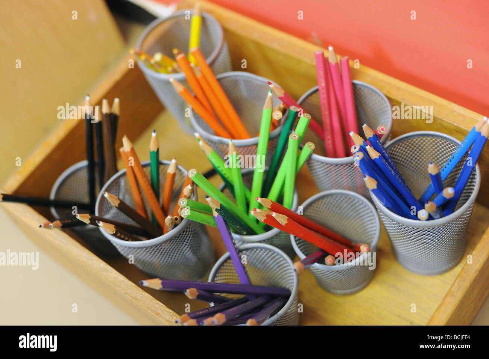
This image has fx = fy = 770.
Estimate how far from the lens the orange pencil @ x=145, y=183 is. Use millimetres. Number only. 829
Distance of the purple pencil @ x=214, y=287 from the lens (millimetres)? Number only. 753
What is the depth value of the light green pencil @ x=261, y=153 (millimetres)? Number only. 802
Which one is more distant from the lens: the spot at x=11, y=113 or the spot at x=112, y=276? spot at x=11, y=113
